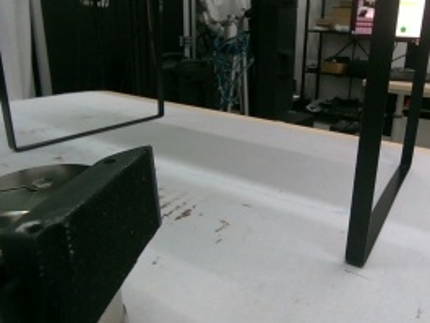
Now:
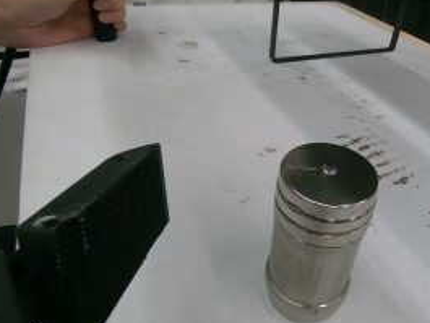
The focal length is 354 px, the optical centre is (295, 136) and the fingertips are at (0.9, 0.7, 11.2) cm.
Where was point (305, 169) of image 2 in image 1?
[9, 189]
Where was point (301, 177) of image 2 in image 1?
out of view
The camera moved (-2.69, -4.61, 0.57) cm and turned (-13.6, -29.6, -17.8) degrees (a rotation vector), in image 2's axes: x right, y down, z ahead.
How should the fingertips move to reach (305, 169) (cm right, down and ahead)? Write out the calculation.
Match in image 1: (9, 189)
Lens distortion: small
With the camera's turn undone = (9, 189) rotated by (13.6, 29.6, 17.8) degrees = (243, 55)
Parallax in y = 55 - 169 = -114 px
Pixels from centre = 55 - 136 = -81 px
Depth = (focal length * move down - pixels from centre * move ahead) / parallax = (354 * (-4.61) - (-81) * 0.57) / (-114) = (-1631.94 - (-46.17)) / (-114) = -1585.77 / (-114) = 13.9 cm
Right of the camera = (x - centre x) * depth / focal length = (305 - 295) * 13.9 / 354 = 0.4 cm
Down from the camera = (y - centre y) * depth / focal length = (169 - 136) * 13.9 / 354 = 1.3 cm
Offset = (right, down, depth) - fingertips = (0.4, 1.3, 13.9) - (0.9, 0.7, 11.2) = (-0.5, 0.6, 2.7) cm
Would closing now pinch that exact spot? no
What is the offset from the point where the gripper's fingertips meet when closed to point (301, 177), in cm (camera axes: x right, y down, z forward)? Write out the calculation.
Match in image 1: out of view, so can't triangulate
Depth ~ 13.7 cm
Right of the camera = (x - centre x) * depth / focal length = (301 - 295) * 13.7 / 354 = 0.2 cm
Down from the camera = (y - centre y) * depth / focal length = (177 - 136) * 13.7 / 354 = 1.6 cm
Offset = (right, down, depth) - fingertips = (0.2, 1.6, 13.7) - (0.9, 0.7, 11.2) = (-0.7, 0.9, 2.5) cm
Would closing now pinch that exact spot? no
